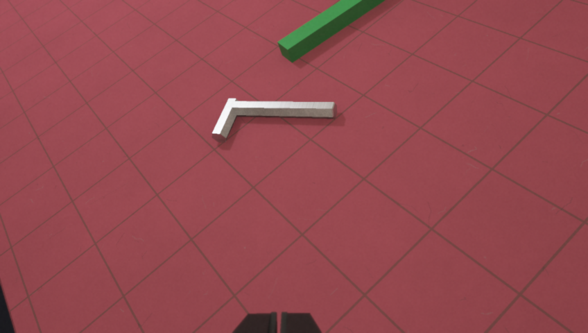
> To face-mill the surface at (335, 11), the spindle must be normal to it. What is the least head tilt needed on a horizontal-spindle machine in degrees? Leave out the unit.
90
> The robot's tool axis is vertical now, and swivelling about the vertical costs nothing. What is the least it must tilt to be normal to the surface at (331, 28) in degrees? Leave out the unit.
90
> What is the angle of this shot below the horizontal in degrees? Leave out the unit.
50
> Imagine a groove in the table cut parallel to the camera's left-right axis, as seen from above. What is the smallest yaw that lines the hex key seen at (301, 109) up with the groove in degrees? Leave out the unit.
16
